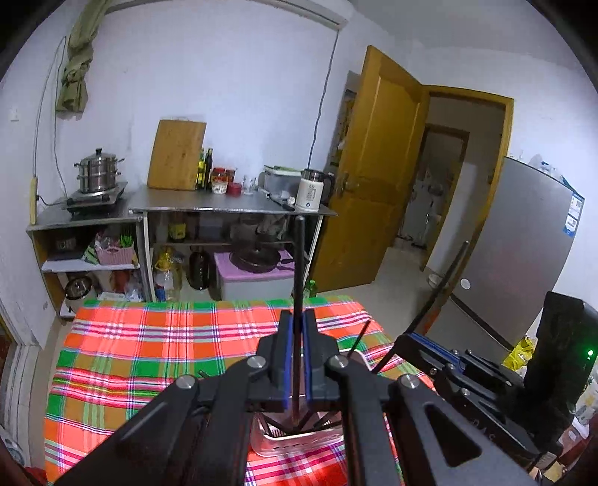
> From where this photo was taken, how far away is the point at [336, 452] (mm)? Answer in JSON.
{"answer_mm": 254}
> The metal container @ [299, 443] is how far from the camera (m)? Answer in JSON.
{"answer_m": 0.231}
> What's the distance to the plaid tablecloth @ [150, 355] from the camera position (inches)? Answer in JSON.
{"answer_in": 13.1}
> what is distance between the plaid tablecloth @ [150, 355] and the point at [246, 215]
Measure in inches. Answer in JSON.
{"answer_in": 51.2}
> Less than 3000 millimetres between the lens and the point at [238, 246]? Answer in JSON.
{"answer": true}
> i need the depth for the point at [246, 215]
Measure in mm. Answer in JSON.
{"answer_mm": 1544}
